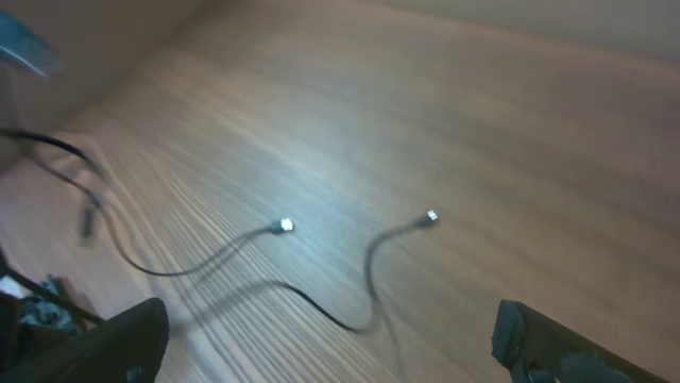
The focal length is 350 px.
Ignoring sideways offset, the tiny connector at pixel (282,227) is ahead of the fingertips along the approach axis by 33.7 cm.
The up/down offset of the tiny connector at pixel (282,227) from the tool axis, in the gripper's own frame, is 17.0 cm down.
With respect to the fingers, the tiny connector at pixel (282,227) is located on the left.
